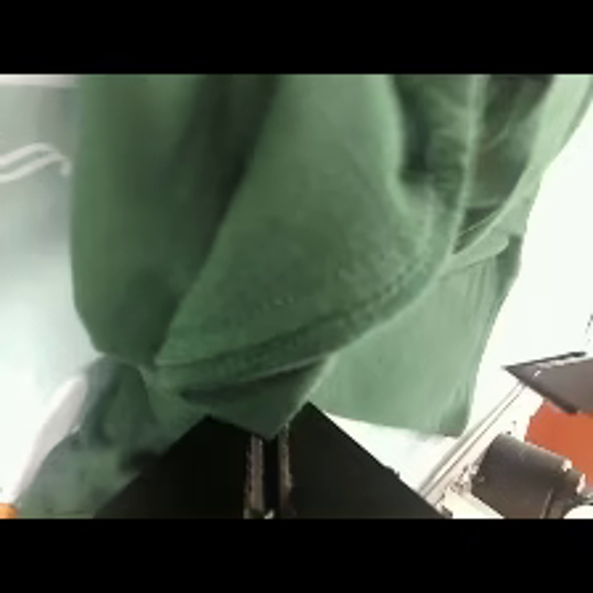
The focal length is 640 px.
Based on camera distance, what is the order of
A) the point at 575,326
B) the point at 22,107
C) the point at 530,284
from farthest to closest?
the point at 575,326, the point at 530,284, the point at 22,107

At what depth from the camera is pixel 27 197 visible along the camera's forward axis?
16.8 centimetres

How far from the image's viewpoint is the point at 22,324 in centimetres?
17.9

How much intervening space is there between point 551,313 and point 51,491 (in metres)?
0.66

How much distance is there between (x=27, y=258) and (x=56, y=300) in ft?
0.06

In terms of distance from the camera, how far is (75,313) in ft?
0.63

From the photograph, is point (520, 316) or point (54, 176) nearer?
point (54, 176)

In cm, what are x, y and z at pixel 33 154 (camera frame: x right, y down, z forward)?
(-6.3, -4.0, 16.6)

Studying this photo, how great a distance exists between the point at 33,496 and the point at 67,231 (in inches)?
3.30

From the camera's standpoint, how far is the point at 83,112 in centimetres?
17.2

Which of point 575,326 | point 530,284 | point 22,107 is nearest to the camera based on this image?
point 22,107

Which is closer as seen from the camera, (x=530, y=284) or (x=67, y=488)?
(x=67, y=488)

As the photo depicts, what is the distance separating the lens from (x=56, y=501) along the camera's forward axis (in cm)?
20.1

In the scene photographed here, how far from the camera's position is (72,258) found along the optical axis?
18.4 centimetres

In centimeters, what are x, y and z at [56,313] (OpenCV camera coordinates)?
(-6.5, 0.2, 18.7)

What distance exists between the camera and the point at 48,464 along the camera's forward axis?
0.658 feet

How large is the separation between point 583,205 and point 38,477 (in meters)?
0.65

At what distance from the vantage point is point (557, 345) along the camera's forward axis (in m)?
0.82

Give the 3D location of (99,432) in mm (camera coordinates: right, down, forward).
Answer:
(-57, 41, 206)

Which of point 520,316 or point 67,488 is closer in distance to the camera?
point 67,488

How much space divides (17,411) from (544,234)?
531mm

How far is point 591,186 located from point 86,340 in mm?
643

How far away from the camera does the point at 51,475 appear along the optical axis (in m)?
0.20
